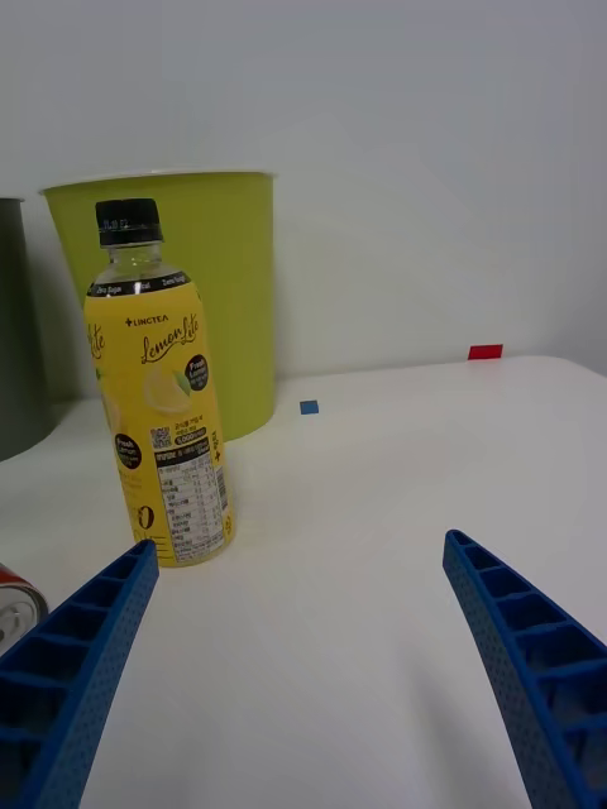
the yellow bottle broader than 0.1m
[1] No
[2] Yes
[1]
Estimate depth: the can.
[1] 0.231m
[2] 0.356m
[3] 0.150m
[1]
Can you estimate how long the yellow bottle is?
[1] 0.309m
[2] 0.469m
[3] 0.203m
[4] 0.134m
[3]
